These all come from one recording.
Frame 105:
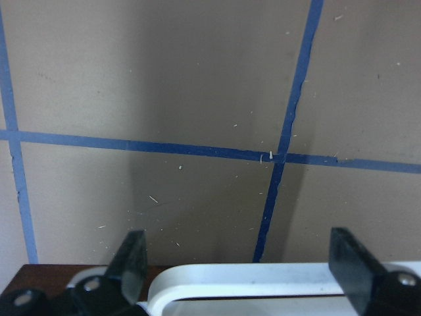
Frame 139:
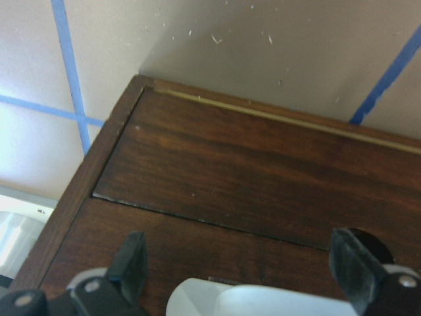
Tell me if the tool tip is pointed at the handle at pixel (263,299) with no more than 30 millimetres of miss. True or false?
False.
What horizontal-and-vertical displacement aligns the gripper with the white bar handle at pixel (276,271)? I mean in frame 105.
Right 27 millimetres, down 41 millimetres.
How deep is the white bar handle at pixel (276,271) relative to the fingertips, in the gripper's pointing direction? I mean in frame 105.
Roughly 30 millimetres.
